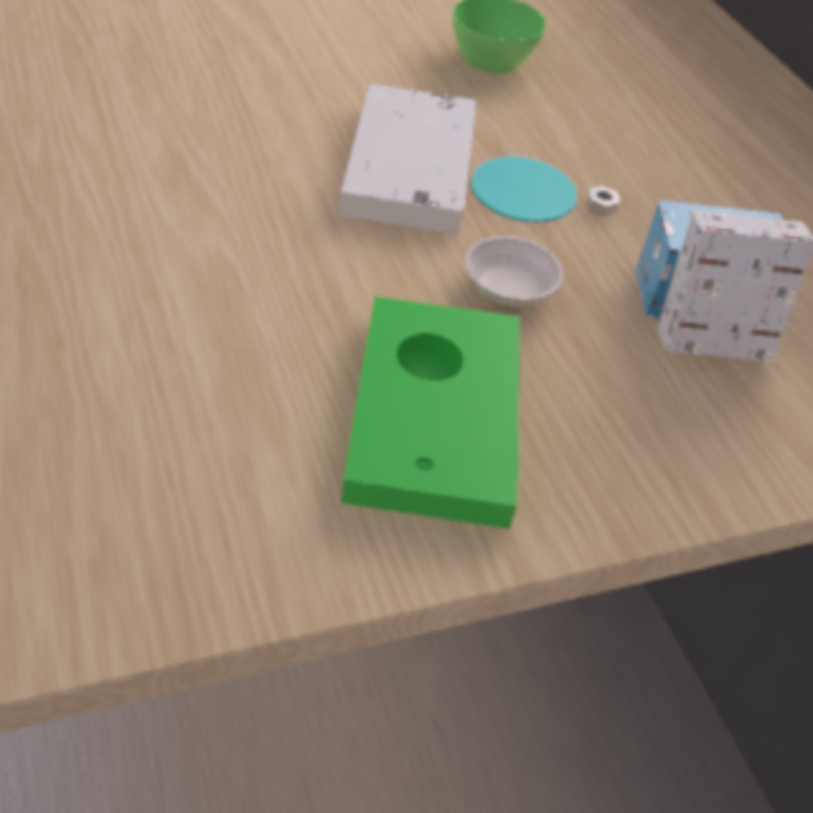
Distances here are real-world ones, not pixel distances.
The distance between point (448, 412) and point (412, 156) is 31 centimeters.
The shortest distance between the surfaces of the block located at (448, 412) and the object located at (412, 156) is 12 centimeters.
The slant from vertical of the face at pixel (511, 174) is 90°.
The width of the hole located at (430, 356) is 5 centimeters.
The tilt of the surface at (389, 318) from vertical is 90°.
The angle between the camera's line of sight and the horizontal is 47°.
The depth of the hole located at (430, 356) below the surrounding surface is 2 centimeters.
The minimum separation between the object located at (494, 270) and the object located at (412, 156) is 4 centimeters.
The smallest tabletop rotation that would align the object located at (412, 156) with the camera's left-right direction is 84°.
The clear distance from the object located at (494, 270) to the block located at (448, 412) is 2 centimeters.
